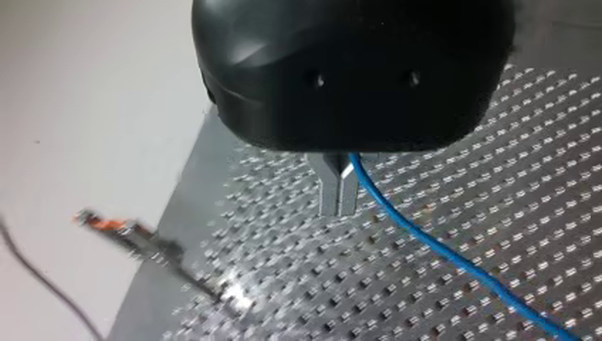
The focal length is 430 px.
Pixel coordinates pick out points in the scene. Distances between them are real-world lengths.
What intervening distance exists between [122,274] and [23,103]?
0.265 m

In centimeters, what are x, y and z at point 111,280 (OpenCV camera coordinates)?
(-17.0, 8.4, 37.8)

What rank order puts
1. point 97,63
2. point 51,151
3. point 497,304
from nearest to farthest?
point 497,304
point 51,151
point 97,63

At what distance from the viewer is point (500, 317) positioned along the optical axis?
1.061 ft

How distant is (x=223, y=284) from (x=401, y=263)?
148 mm

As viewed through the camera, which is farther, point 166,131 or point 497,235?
point 166,131

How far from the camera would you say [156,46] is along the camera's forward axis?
1.708ft

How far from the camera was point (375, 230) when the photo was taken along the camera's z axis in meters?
0.368

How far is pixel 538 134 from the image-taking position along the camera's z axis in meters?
0.393

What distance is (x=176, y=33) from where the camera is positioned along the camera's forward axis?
52.7cm

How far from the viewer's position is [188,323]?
35.1 centimetres

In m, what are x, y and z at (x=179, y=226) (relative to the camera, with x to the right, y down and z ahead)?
(-0.114, 0.039, 0.390)

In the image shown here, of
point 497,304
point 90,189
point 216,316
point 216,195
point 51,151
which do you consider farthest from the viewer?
point 51,151

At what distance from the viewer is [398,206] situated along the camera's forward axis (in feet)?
1.232

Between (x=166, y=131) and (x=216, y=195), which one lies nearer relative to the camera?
(x=216, y=195)

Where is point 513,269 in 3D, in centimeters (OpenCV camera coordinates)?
(16.3, 6.7, 34.1)

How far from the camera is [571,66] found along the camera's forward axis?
42.2 cm

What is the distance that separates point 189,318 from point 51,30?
0.431 meters

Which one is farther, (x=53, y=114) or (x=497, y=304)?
(x=53, y=114)

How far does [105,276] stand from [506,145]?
1.231ft

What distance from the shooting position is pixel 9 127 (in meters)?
0.480

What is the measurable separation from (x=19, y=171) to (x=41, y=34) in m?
0.206

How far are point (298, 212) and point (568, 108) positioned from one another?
0.881 feet
